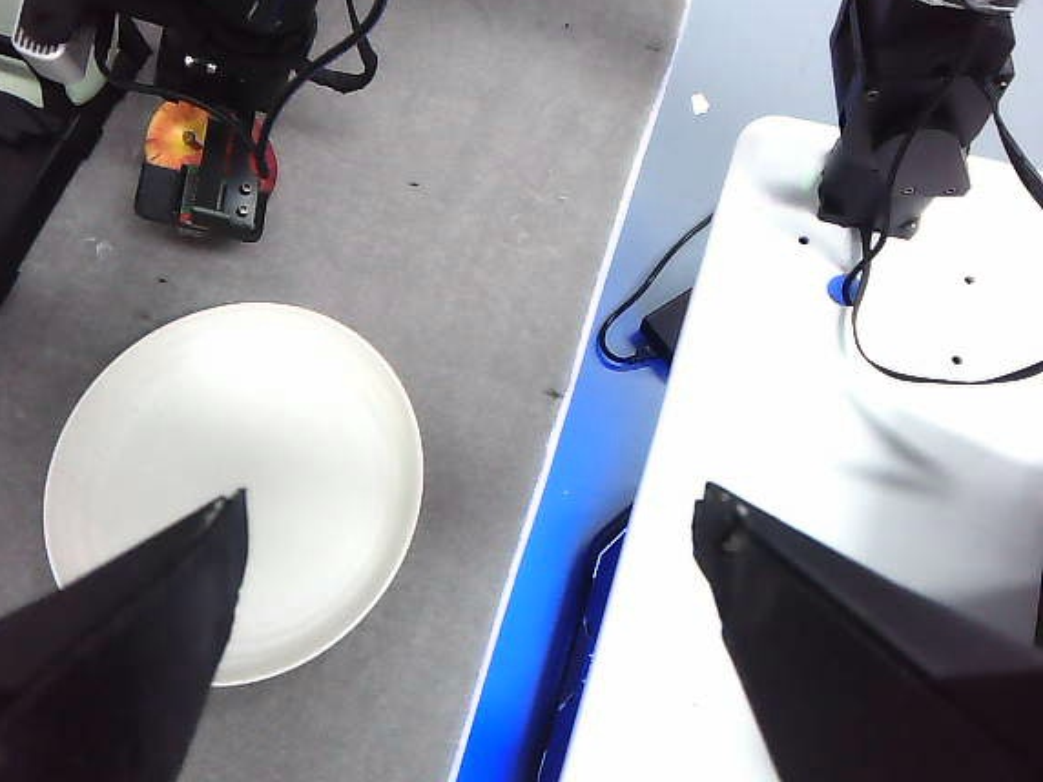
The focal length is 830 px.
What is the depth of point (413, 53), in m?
0.555
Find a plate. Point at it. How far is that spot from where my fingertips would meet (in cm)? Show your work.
Where the fingertips would meet: at (472, 512), depth ≈ 13.3 cm
Plate: at (259, 398), depth ≈ 47.0 cm
Forward = object depth − fingertip depth = 47.0 − 13.3 = 33.7 cm
Right of the fingertips ≈ -12.1 cm
Down from the fingertips ≈ 0.3 cm
Straight-line distance = √(forward² + right² + down²) = √(33.7² + (-12.1)² + 0.3²) = 35.8 cm
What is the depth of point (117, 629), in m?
0.090
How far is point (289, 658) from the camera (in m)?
0.408
